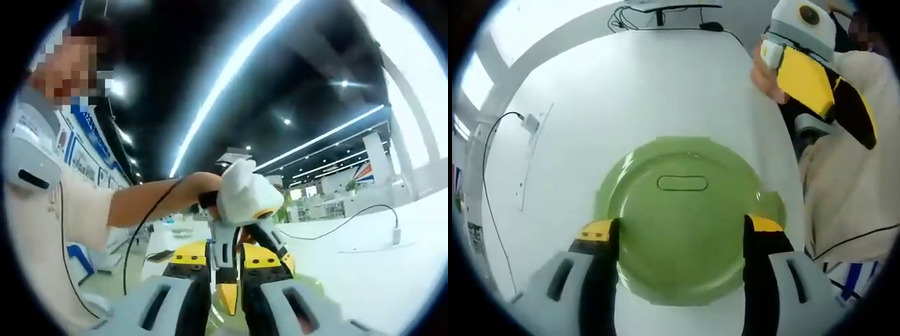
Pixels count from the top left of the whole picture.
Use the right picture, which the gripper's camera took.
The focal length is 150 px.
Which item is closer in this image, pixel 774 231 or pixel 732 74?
pixel 774 231

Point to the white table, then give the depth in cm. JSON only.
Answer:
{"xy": [627, 91], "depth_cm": 26.8}

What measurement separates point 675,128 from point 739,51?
1.170ft

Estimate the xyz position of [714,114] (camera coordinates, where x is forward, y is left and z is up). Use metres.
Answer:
(0.244, -0.058, 0.080)

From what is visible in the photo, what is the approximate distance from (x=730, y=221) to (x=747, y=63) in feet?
1.301

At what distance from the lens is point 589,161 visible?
21.3 cm

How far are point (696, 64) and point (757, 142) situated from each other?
0.757 feet

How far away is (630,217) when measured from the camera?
0.382 ft

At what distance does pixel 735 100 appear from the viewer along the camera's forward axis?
256mm

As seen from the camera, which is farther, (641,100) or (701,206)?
(641,100)

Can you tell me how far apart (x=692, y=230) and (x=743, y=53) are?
474 millimetres

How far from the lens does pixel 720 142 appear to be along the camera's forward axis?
22.2cm

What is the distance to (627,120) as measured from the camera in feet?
0.786

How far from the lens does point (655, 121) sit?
0.238 m

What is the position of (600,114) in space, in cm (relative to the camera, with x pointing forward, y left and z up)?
(24.7, 15.5, 8.6)

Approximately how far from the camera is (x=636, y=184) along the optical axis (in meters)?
0.127

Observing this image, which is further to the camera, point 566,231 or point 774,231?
point 566,231

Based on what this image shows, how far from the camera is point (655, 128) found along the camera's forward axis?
233mm
